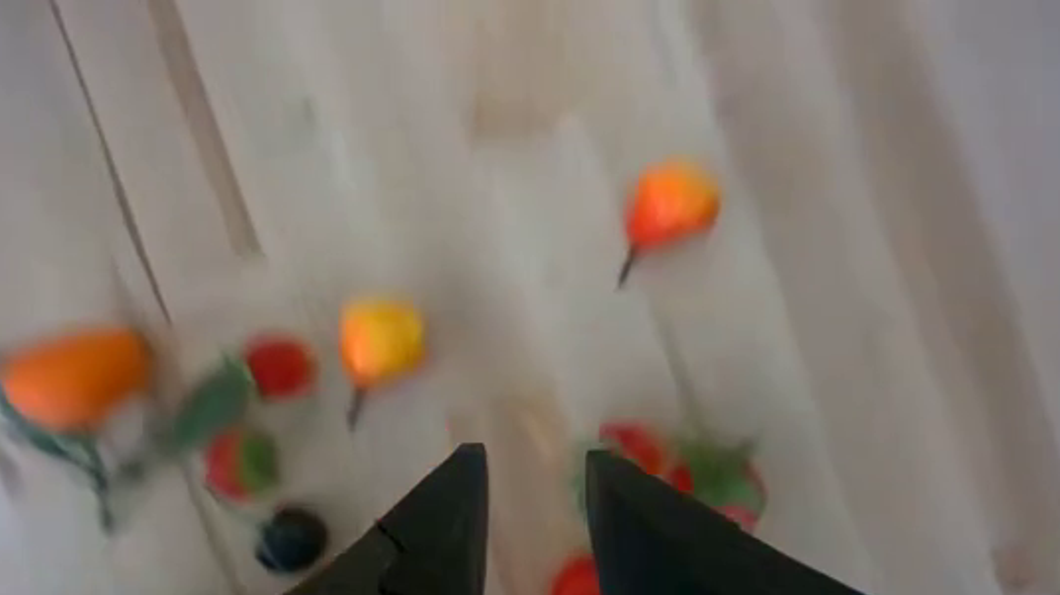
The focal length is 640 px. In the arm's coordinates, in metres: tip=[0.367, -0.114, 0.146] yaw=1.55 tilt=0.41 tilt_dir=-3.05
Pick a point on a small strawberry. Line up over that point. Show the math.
Small strawberry: pixel (242, 455)
Where the gripper would land: (523, 432)
Offset right in the image: about -0.104 m
Offset up in the image: about -0.008 m
Image right, in the arm's axes = (cos(yaw), sin(yaw)) = (cos(1.55), sin(1.55)) = (0.021, 1.000)
Image up, in the arm's axes = (-sin(yaw), cos(yaw)) = (-1.000, 0.021)
Move = offset right * image right + offset up * image up = -0.104 * (0.021, 1.000) + (-0.008) * (-1.000, 0.021) = (0.006, -0.104) m
New position = tip + move = (0.367, -0.114) + (0.006, -0.104) = (0.373, -0.218) m
Distance to move = sqrt(0.006^2 + (-0.104)^2) = 0.104 m
Lined up before the move (within 0.02 m)? 0.104 >= 0.02, so no
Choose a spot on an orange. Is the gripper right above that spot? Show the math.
Orange: pixel (70, 376)
Where the gripper would land: (523, 432)
Offset right in the image: about -0.150 m
Offset up in the image: about 0.021 m
Image right, in the arm's axes = (cos(yaw), sin(yaw)) = (cos(1.55), sin(1.55)) = (0.021, 1.000)
Image up, in the arm's axes = (-sin(yaw), cos(yaw)) = (-1.000, 0.021)
Move = offset right * image right + offset up * image up = -0.150 * (0.021, 1.000) + 0.021 * (-1.000, 0.021) = (-0.024, -0.150) m
New position = tip + move = (0.367, -0.114) + (-0.024, -0.150) = (0.343, -0.264) m
Distance to move = sqrt((-0.024)^2 + (-0.150)^2) = 0.152 m
Lined up (within 0.02 m)? 0.152 >= 0.02, so no
